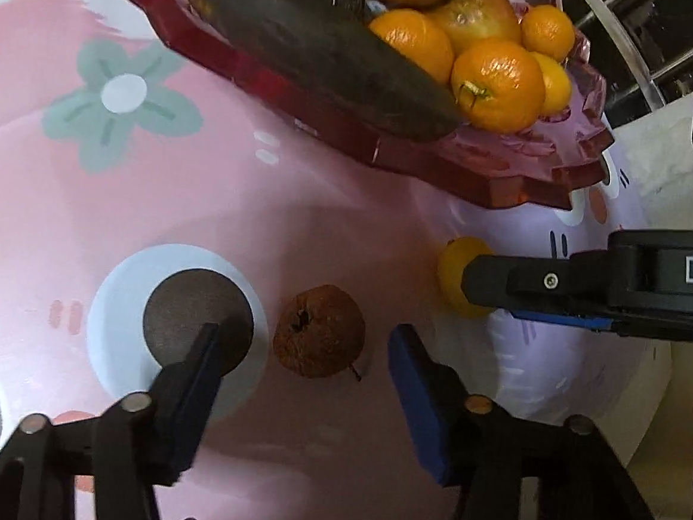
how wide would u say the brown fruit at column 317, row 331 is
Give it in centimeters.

3.2

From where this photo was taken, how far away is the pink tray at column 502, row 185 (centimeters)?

9.4

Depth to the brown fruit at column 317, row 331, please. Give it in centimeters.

11.7

